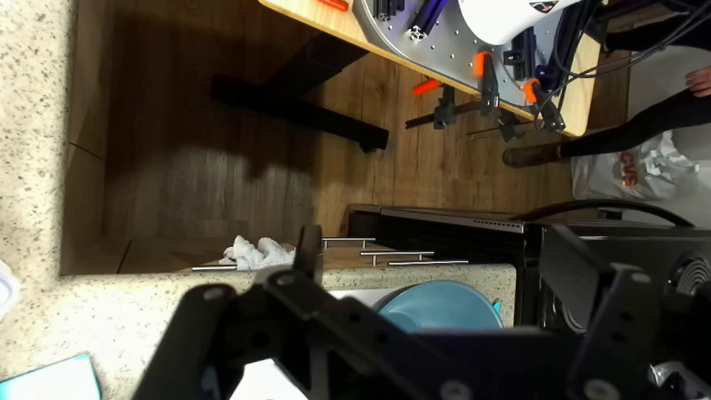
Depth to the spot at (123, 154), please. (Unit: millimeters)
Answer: Around 1251 mm.
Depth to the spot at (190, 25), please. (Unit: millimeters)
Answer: Around 1325 mm.
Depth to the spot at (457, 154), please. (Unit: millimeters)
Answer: Around 1857 mm.
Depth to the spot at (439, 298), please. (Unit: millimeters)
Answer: Around 646 mm.
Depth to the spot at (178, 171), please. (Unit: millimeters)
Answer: Around 1327 mm.
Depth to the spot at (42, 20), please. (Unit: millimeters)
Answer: Around 483 mm.
